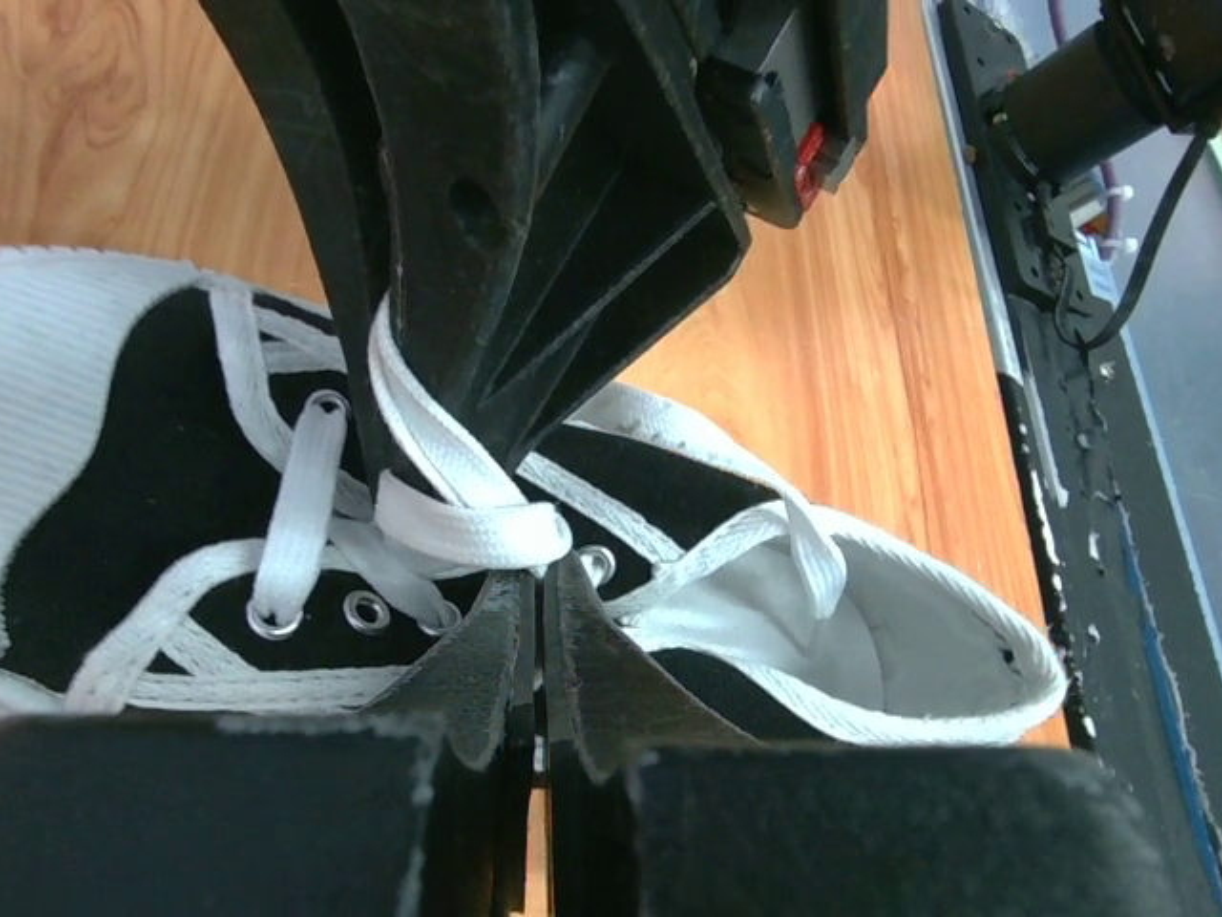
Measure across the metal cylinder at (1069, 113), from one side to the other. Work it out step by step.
True size ≈ 5.9 cm
Edge pixels: (1040, 63), (1098, 162)
Apparent size = √((1098 - 1040)² + (162 - 63)²) = 115 px
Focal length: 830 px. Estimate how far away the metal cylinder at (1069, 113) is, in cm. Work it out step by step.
Depth = focal length · true size / apparent size = 830 · 5.9 / 115 = 42.6 cm
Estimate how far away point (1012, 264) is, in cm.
40.4
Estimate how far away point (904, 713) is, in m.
0.18
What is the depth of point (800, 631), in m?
0.19
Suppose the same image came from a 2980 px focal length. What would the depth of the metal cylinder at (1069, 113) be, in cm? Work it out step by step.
Depth = focal length · true size / apparent size = 2980 · 5.9 / 115 = 152.9 cm
